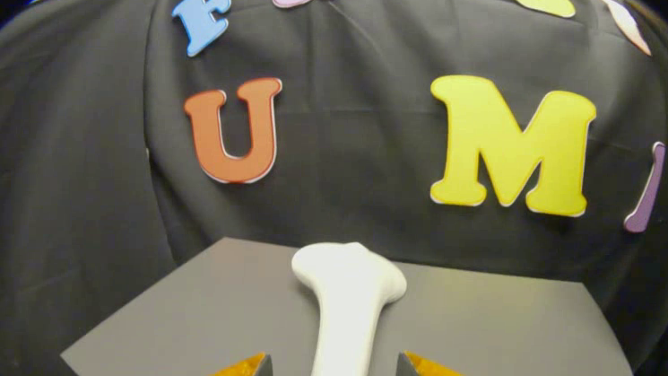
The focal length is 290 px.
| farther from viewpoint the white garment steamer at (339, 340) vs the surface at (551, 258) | The surface at (551, 258) |
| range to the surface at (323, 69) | 587 mm |
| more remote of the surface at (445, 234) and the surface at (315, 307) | The surface at (445, 234) |
